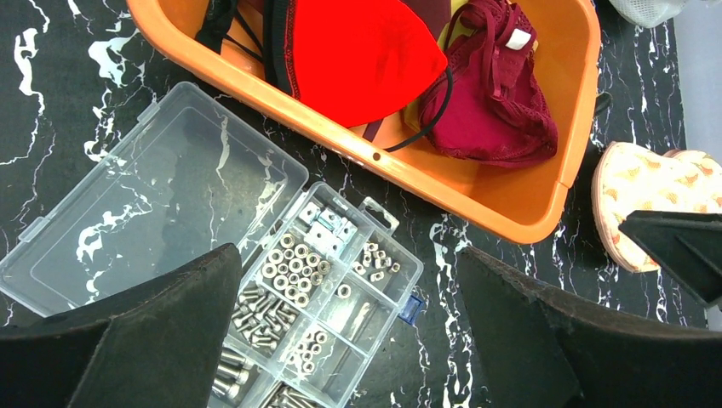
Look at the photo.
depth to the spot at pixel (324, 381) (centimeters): 34.3
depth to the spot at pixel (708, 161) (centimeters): 54.8
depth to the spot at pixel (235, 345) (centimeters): 30.8
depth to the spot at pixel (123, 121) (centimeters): 29.6
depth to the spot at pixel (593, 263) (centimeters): 50.7
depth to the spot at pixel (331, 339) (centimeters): 34.9
